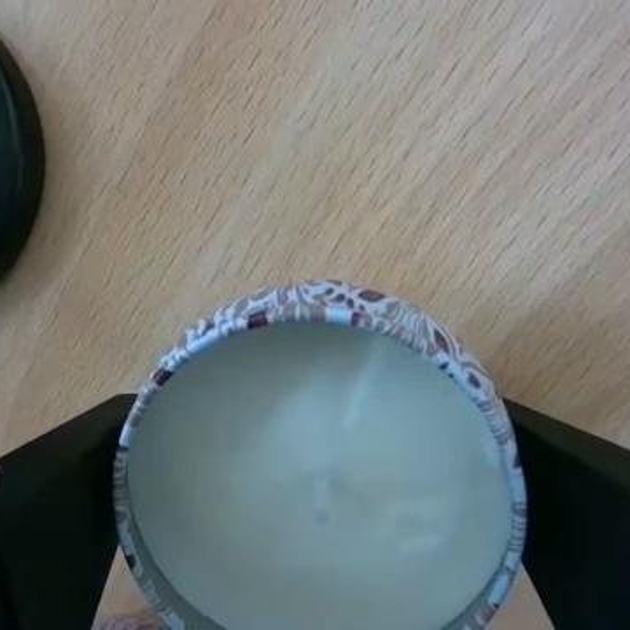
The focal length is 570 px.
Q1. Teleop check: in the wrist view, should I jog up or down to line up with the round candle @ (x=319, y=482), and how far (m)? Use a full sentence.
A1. In the wrist camera image, the vertical offset of the round candle @ (x=319, y=482) from the gripper's pointing line is 0.001 metres down.

